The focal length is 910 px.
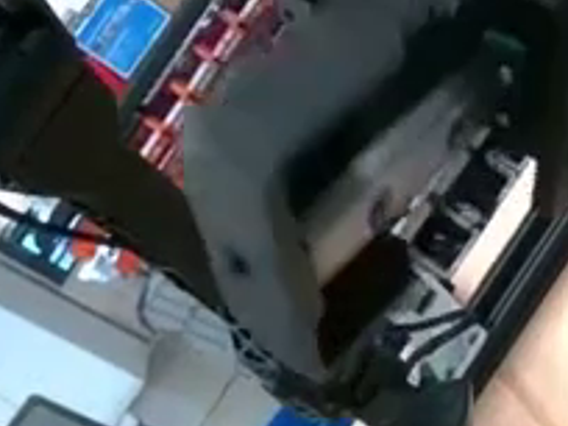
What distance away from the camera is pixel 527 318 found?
64.3cm

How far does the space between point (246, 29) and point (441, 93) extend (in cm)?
221.3

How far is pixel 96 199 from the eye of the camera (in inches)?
20.17

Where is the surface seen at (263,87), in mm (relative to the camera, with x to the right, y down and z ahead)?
(-2, -17, 126)

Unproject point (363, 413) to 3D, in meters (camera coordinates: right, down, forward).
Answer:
(0.059, 0.147, 0.657)

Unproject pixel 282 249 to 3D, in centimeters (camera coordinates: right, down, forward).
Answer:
(0.0, 0.5, 12.7)

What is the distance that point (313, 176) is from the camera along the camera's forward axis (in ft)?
0.41

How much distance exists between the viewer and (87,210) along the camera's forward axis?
51.6cm

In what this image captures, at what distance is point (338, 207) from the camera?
132mm

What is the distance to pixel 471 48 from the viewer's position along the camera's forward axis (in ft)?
0.48

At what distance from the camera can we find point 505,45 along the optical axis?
14.8 centimetres

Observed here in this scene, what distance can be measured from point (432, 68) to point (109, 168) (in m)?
0.39

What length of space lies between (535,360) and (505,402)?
36mm

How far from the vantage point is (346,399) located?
2.141 feet

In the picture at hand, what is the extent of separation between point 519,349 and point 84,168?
0.32 m

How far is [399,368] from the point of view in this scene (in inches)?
26.12
